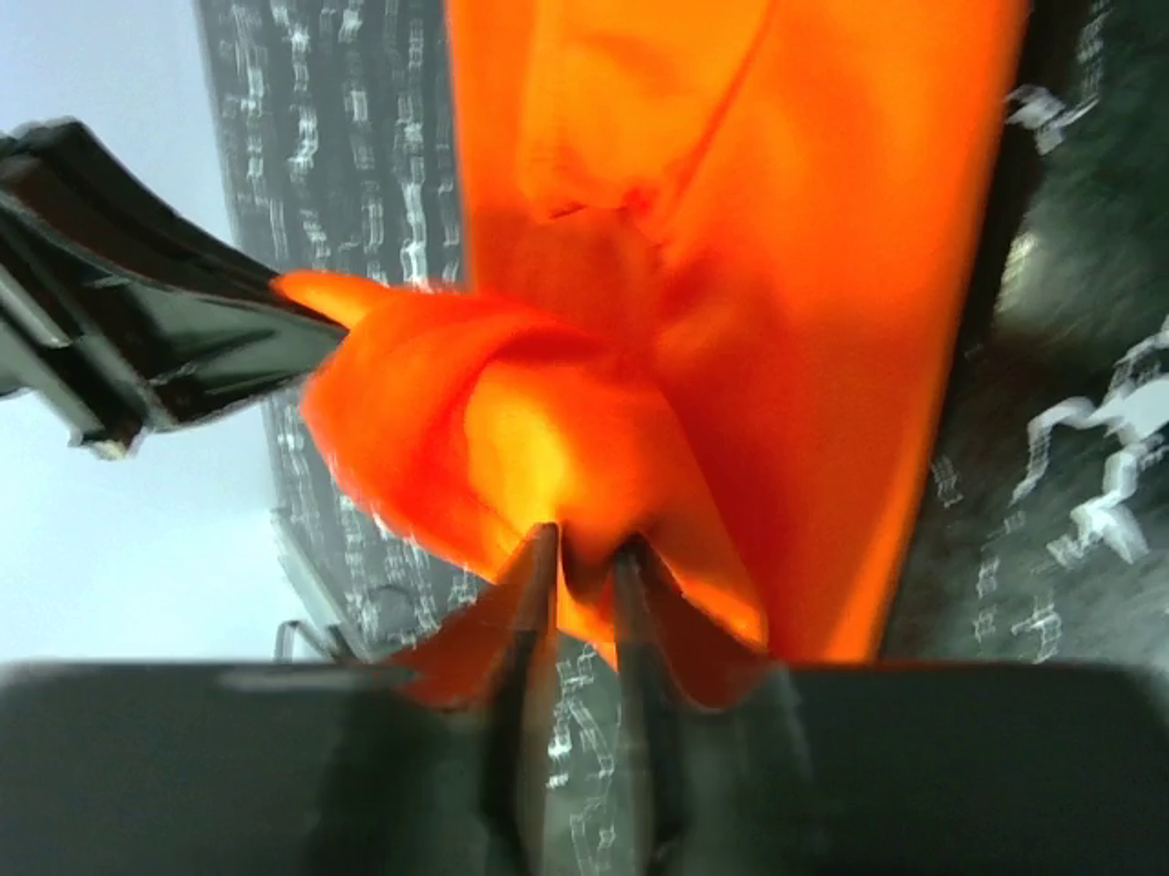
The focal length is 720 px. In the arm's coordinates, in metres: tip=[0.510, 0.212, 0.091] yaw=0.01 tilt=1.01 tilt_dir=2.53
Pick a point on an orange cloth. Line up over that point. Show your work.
Orange cloth: at (724, 196)
Where the gripper would land: (777, 467)
Offset right in the picture ≈ -0.024 m
Offset up in the picture ≈ 0.066 m
Picture right, in the arm's axes = (cos(yaw), sin(yaw)) = (cos(0.01), sin(0.01)) = (1.000, 0.010)
Picture up, in the arm's axes = (-sin(yaw), cos(yaw)) = (-0.010, 1.000)
Move = offset right × picture right + offset up × picture up = -0.024 × (1.000, 0.010) + 0.066 × (-0.010, 1.000) = (-0.025, 0.066) m
Goal = tip + move = (0.510, 0.212) + (-0.025, 0.066) = (0.485, 0.278) m
Distance to move = √((-0.025)² + 0.066²) = 0.071 m
Lined up before moving (within 0.02 m)? 0.071 ≥ 0.02, so no
